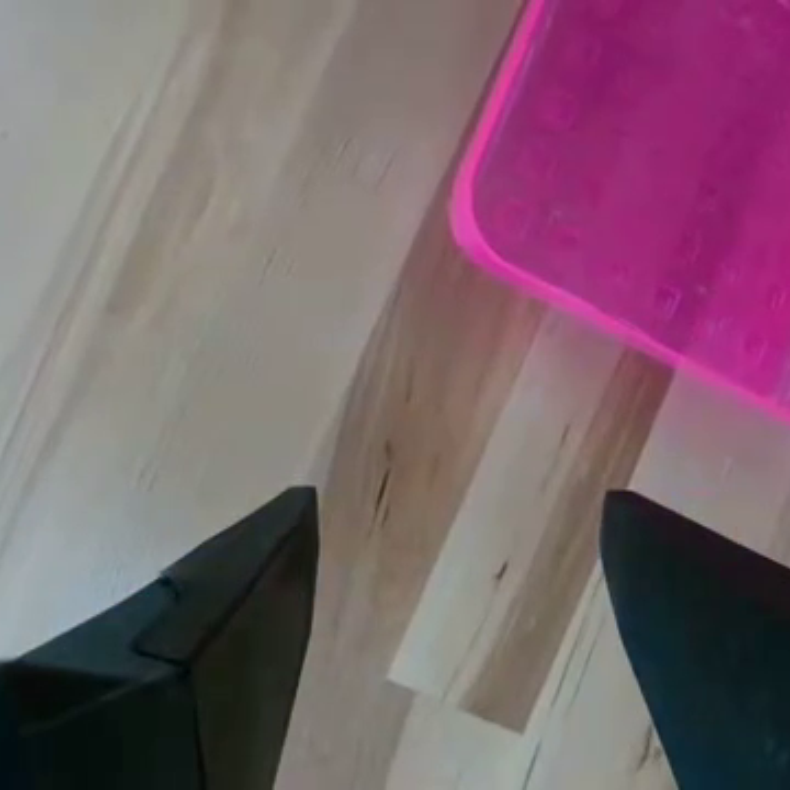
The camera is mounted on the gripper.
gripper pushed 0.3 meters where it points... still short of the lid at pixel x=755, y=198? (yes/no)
no

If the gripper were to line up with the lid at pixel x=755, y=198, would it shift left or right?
right

